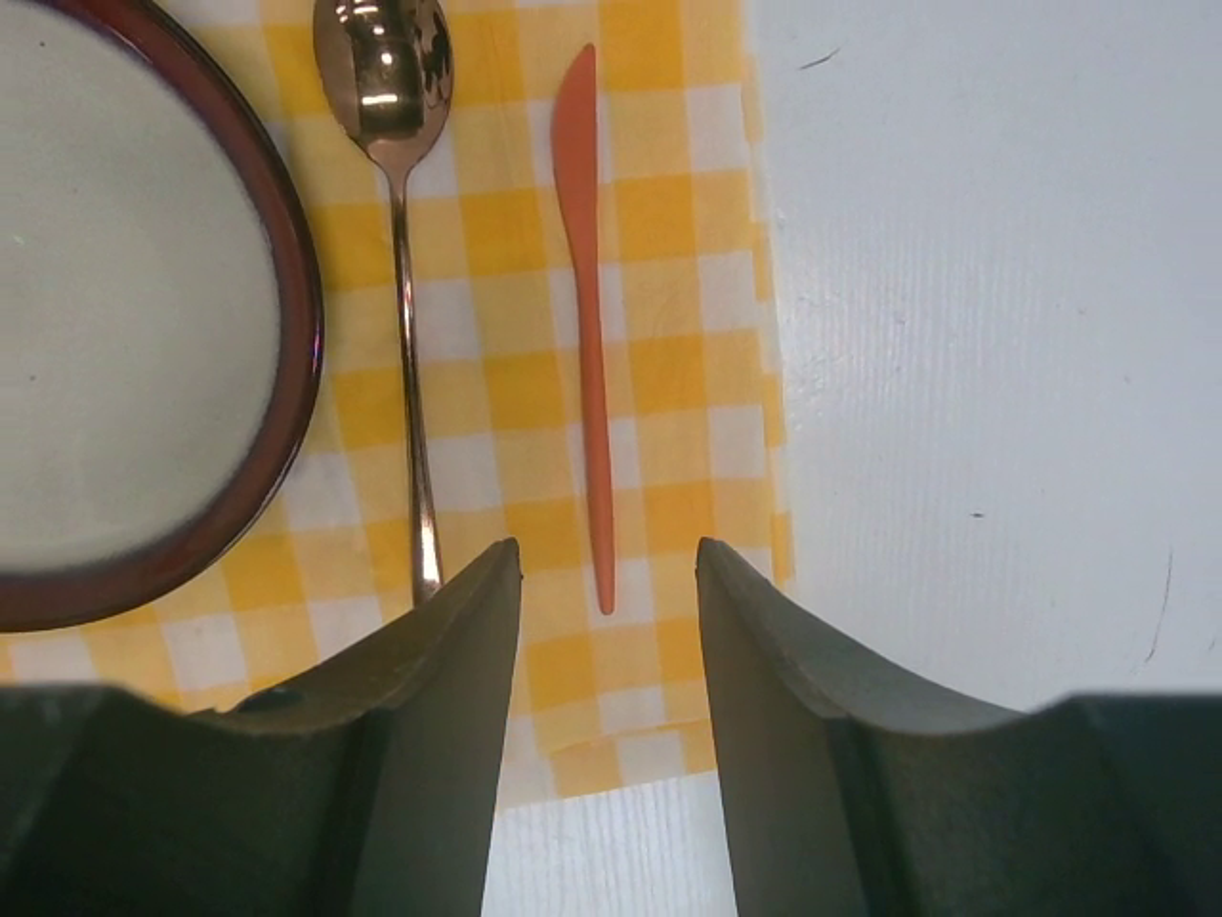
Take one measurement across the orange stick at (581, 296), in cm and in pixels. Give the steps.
Actual size ≈ 16.0 cm
Edges: (572, 66), (592, 559)
Size in the image = √((592 - 572)² + (559 - 66)²) = 493 px
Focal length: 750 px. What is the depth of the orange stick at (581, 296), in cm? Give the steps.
Depth = focal length × actual size / size in the image = 750 × 16.0 / 493 = 24.3 cm
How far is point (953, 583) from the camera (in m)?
0.29
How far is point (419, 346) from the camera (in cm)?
24.2
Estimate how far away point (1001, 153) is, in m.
0.25
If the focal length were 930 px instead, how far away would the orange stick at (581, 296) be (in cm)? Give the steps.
Depth = focal length × actual size / size in the image = 930 × 16.0 / 493 = 30.2 cm
